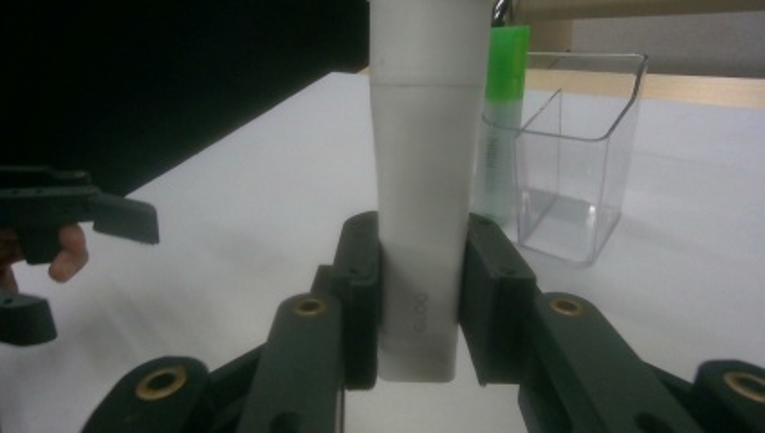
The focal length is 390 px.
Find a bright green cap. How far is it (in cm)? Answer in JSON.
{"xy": [507, 46], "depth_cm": 22.0}
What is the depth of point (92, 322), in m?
0.301
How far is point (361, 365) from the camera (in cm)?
7.9
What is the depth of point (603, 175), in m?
0.188
